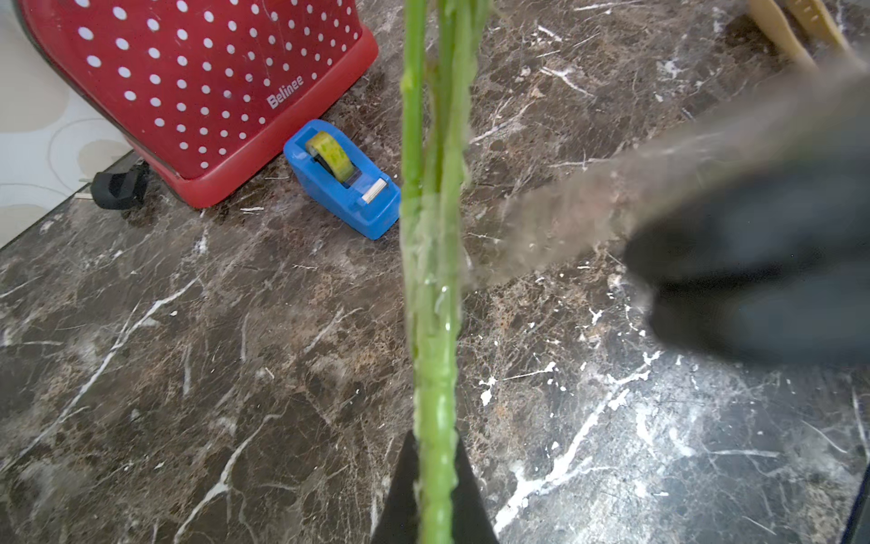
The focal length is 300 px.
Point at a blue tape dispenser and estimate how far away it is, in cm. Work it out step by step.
Location: (342, 180)
Edge pixels: (295, 135), (391, 225)
Size in the image = sqrt((391 - 295)^2 + (225 - 135)^2) = 132 px
Real size ≈ 12.2 cm
Depth = focal length * real size / size in the image = 300 * 12.2 / 132 = 27.7 cm
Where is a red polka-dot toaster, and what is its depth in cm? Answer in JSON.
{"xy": [210, 78], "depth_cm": 25.5}
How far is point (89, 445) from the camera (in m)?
0.255
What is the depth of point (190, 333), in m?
0.283
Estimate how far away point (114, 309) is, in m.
0.299
